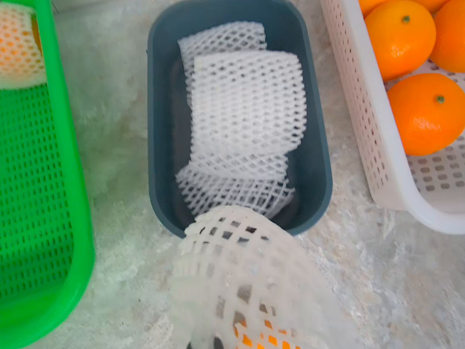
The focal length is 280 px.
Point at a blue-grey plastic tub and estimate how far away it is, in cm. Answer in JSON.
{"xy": [190, 16], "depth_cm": 30.9}
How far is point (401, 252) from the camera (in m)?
0.29
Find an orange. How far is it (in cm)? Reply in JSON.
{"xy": [428, 99], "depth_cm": 26.3}
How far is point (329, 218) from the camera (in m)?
0.30
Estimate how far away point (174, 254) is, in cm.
29.5
